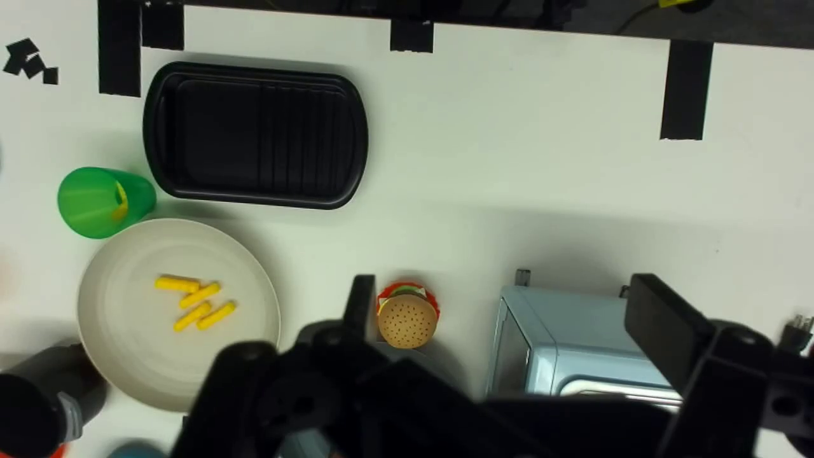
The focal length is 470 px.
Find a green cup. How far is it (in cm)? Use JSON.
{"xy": [85, 203], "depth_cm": 53.0}
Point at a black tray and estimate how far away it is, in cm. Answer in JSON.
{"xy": [223, 140], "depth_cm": 55.9}
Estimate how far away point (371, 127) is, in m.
0.556
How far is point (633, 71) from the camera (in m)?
0.538
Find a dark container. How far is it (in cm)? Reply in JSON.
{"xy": [38, 401], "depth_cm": 51.3}
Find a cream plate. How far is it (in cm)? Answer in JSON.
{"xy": [127, 362], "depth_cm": 58.4}
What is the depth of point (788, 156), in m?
0.552
